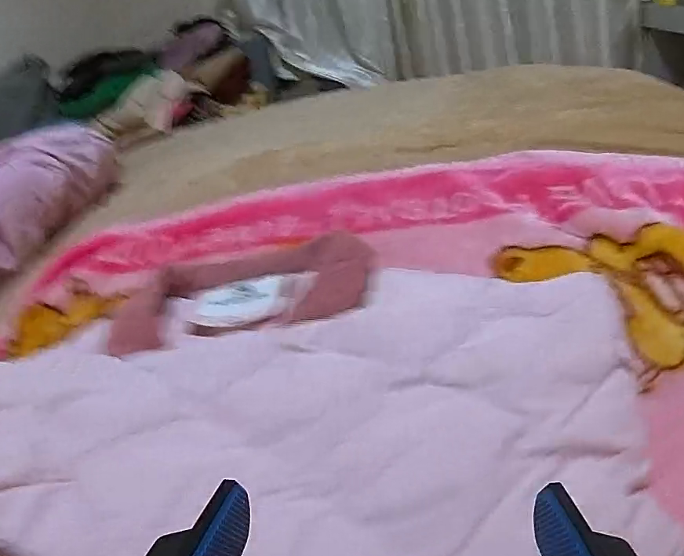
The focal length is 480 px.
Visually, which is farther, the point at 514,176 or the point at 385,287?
the point at 514,176

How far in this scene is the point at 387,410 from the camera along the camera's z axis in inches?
8.37

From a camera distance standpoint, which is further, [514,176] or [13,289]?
[13,289]

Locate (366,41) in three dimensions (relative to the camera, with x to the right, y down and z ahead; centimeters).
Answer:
(9.8, -124.9, 231.6)

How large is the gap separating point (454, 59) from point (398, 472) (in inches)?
101.48

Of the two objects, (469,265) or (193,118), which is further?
(193,118)

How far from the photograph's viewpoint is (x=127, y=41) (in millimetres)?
2444

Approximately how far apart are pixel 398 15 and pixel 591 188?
2199 mm

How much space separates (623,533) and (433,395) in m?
0.11

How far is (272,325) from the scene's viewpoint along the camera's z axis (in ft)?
1.21

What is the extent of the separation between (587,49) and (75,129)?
2.45 m

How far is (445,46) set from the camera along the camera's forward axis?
232.6 centimetres

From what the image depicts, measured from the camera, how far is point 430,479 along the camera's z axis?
176mm

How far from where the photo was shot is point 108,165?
1116 mm

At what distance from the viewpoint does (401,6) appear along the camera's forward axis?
7.295ft

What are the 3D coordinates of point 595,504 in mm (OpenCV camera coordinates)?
(99, 86, 153)

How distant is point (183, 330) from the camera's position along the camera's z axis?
39.2cm
